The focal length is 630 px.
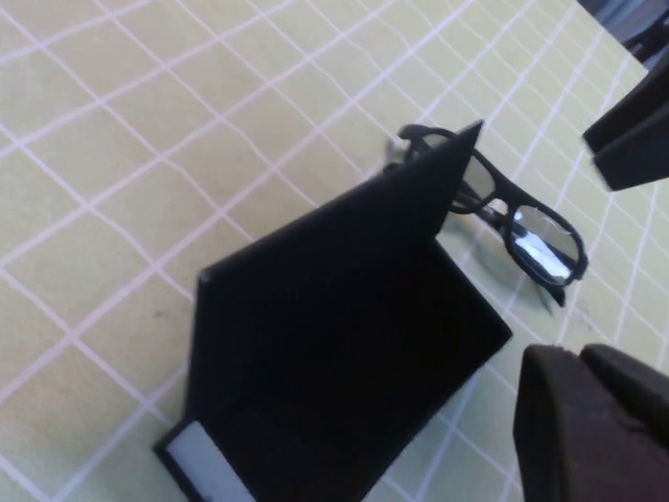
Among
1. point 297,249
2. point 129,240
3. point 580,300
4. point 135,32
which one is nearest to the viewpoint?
point 297,249

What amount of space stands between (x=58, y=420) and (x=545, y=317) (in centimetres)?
29.0

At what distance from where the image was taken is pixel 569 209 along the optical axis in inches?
18.53

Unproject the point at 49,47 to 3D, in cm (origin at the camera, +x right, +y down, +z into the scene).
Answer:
(-13.3, -10.1, 30.2)

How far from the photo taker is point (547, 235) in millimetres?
393

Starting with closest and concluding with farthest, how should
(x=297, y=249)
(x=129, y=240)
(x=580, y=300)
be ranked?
(x=297, y=249), (x=129, y=240), (x=580, y=300)

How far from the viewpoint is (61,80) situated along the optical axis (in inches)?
11.59

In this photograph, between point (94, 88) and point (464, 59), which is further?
point (464, 59)

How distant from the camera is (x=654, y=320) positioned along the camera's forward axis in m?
0.45

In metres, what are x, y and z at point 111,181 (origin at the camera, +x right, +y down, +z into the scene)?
(-0.097, -0.035, 0.280)

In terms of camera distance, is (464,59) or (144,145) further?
(464,59)

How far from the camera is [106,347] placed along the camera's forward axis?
0.801 ft

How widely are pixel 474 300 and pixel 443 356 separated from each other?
39mm

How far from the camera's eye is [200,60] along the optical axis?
13.61 inches

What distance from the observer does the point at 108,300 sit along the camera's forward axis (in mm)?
253

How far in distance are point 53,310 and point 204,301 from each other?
91mm

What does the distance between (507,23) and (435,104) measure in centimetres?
18.0

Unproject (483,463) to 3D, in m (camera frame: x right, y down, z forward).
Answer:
(0.076, 0.102, 0.317)

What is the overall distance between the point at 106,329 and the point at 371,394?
0.384 feet

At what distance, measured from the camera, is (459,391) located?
0.34 meters

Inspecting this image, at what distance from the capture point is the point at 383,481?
0.28m

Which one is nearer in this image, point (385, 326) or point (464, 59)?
point (385, 326)

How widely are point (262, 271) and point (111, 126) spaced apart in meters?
0.14
